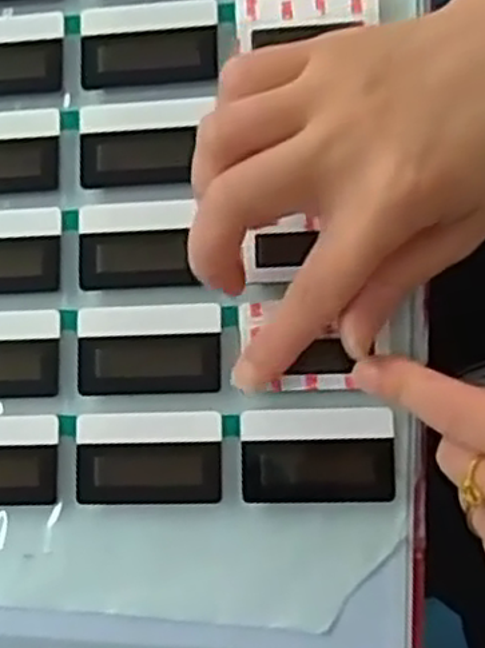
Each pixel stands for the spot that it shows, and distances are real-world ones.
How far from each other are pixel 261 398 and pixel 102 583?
90 millimetres

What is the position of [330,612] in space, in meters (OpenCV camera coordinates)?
(0.032, 0.104, 0.306)

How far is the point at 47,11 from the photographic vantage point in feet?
1.199

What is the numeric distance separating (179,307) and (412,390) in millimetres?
91

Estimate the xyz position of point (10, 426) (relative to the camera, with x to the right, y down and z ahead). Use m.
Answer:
(-0.088, 0.039, 0.321)

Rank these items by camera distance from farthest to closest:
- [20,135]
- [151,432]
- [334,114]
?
[20,135] → [151,432] → [334,114]

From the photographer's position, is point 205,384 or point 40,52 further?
point 40,52

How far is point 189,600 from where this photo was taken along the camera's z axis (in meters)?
0.307

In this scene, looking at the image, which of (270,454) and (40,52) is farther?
(40,52)

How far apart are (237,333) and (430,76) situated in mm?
105

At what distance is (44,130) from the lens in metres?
0.352

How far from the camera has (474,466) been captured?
28.7 cm

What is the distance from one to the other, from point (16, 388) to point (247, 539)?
0.343ft

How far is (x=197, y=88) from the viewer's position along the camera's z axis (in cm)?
35.4

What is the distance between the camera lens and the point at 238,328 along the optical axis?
0.329 metres

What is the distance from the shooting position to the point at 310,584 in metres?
0.307

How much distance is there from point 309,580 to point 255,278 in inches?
4.46

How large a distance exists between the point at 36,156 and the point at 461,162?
0.160 metres

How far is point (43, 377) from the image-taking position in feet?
1.068

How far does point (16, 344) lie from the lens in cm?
32.9

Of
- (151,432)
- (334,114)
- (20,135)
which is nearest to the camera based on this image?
(334,114)

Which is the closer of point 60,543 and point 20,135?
point 60,543

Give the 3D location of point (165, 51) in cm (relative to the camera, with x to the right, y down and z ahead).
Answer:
(-3.2, -10.5, 35.9)
